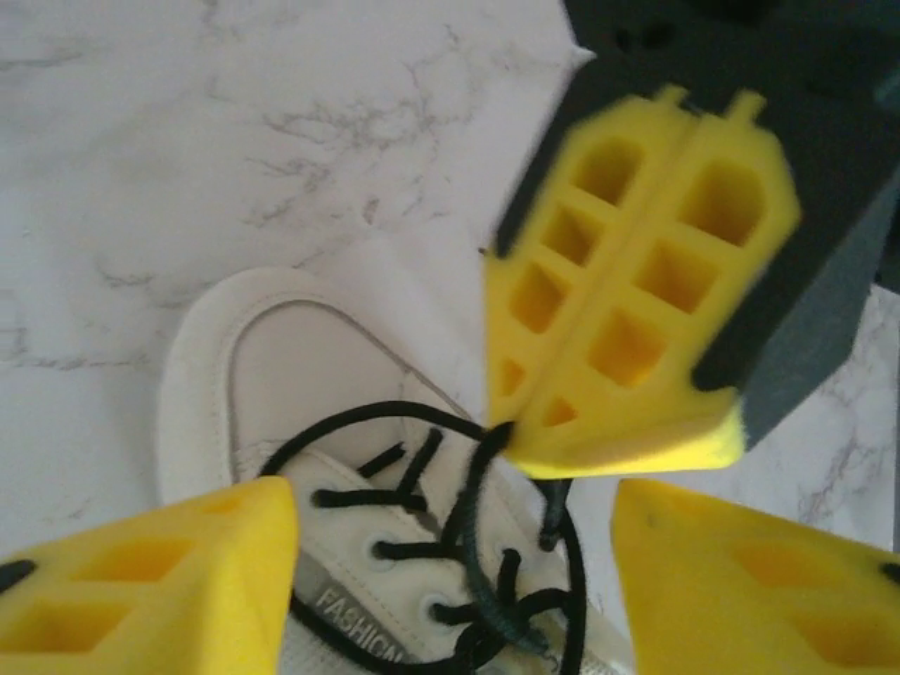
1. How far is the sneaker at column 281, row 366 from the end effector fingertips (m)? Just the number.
0.077
